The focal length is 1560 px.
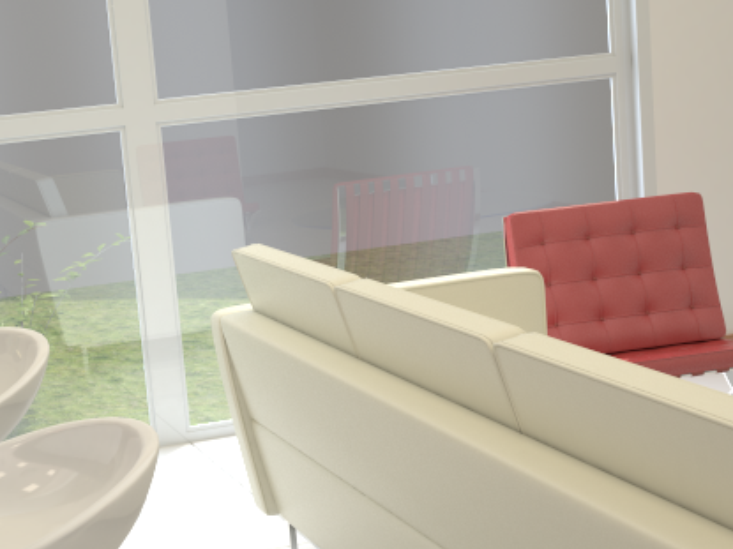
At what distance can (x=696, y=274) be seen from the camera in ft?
17.7

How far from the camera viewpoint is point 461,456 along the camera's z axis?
280 centimetres

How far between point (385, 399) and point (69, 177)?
107 inches

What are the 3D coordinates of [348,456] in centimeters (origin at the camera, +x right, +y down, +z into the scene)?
(-4, 40, 347)

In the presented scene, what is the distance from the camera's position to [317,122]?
5853 mm

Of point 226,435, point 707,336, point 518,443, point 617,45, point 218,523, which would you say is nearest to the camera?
point 518,443

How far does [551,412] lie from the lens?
2.62m

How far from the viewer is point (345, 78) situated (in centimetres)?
587

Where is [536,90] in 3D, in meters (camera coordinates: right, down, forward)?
(0.65, -0.71, 6.17)

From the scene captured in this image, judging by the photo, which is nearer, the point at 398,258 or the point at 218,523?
the point at 218,523

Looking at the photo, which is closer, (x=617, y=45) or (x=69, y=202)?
(x=69, y=202)

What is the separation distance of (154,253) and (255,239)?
391 mm

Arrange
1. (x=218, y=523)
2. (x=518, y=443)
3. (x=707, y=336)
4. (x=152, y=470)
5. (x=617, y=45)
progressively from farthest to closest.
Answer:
(x=617, y=45) → (x=707, y=336) → (x=218, y=523) → (x=518, y=443) → (x=152, y=470)

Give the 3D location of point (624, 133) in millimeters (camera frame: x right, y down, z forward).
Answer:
(1010, -555, 6318)

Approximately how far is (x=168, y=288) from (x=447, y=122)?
126 cm

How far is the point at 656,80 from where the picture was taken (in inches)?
247

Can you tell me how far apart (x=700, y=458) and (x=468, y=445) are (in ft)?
2.05

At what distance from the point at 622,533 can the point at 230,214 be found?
363 cm

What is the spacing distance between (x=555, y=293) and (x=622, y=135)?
129 cm

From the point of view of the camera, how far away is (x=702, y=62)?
635cm

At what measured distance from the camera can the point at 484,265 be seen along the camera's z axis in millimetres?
6174

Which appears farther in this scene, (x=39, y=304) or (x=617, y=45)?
(x=617, y=45)

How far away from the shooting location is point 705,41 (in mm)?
6342
